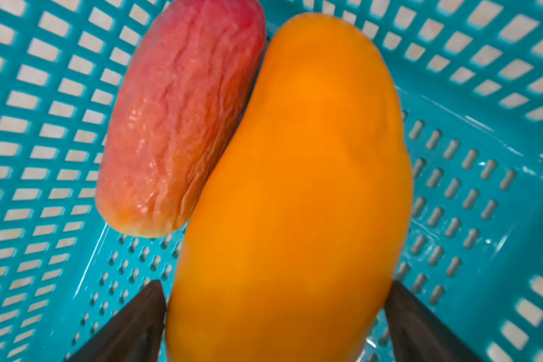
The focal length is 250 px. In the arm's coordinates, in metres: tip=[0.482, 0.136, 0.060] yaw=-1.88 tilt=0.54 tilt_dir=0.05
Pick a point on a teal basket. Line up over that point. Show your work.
Teal basket: at (512, 55)
Spot straight below the gripper: (280, 299)
Error right in the picture ≈ 0.087 m
Error up in the picture ≈ 0.087 m
Picture right, in the arm's axes = (cos(yaw), sin(yaw)) = (cos(-1.88), sin(-1.88)) = (-0.304, -0.953)
Picture up, in the arm's axes = (-sin(yaw), cos(yaw)) = (0.953, -0.304)
Move = error right × picture right + error up × picture up = 0.087 × (-0.304, -0.953) + 0.087 × (0.953, -0.304) = (0.056, -0.109) m
Goal = tip + move = (0.482, 0.136) + (0.056, -0.109) = (0.538, 0.027) m
Length of the move = √(0.056² + (-0.109)²) = 0.123 m
Lined up before moving (within 0.02 m)? 0.123 ≥ 0.02, so no
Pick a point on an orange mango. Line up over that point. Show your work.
Orange mango: at (298, 173)
Spot straight below the gripper: (280, 299)
Error right in the picture ≈ 0.010 m
Error up in the picture ≈ 0.045 m
Picture right, in the arm's axes = (cos(yaw), sin(yaw)) = (cos(-1.88), sin(-1.88)) = (-0.304, -0.953)
Picture up, in the arm's axes = (-sin(yaw), cos(yaw)) = (0.953, -0.304)
Move = error right × picture right + error up × picture up = 0.010 × (-0.304, -0.953) + 0.045 × (0.953, -0.304) = (0.040, -0.023) m
Goal = tip + move = (0.482, 0.136) + (0.040, -0.023) = (0.522, 0.113) m
Length of the move = √(0.040² + (-0.023)²) = 0.046 m
Lined up before moving (within 0.02 m)? 0.046 ≥ 0.02, so no
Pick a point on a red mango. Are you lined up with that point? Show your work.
Red mango: at (180, 106)
Spot straight below the gripper: (280, 299)
Error right in the picture ≈ -0.041 m
Error up in the picture ≈ 0.070 m
Picture right, in the arm's axes = (cos(yaw), sin(yaw)) = (cos(-1.88), sin(-1.88)) = (-0.304, -0.953)
Picture up, in the arm's axes = (-sin(yaw), cos(yaw)) = (0.953, -0.304)
Move = error right × picture right + error up × picture up = -0.041 × (-0.304, -0.953) + 0.070 × (0.953, -0.304) = (0.079, 0.018) m
Goal = tip + move = (0.482, 0.136) + (0.079, 0.018) = (0.561, 0.154) m
Length of the move = √(0.079² + 0.018²) = 0.081 m
Lined up (within 0.02 m)? 0.081 ≥ 0.02, so no
